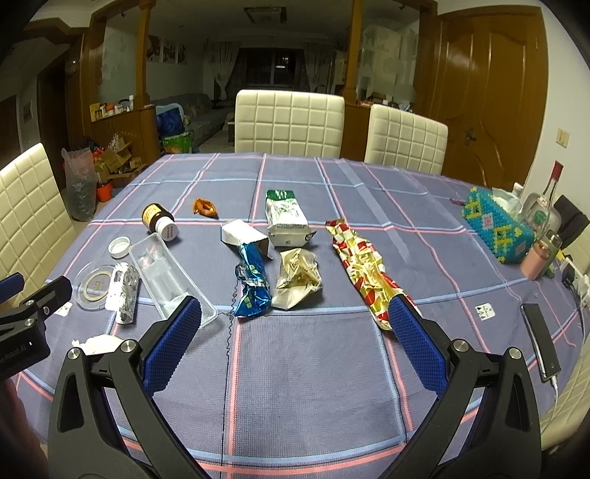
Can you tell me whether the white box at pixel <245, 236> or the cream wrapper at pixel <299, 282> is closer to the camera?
the cream wrapper

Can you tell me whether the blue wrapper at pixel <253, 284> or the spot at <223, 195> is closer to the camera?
the blue wrapper at pixel <253, 284>

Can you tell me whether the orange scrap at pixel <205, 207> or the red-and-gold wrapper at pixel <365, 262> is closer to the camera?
the red-and-gold wrapper

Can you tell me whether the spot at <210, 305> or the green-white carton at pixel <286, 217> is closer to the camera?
the spot at <210, 305>

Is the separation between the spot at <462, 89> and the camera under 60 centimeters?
nope

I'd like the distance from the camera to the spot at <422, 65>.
about 153.9 centimeters

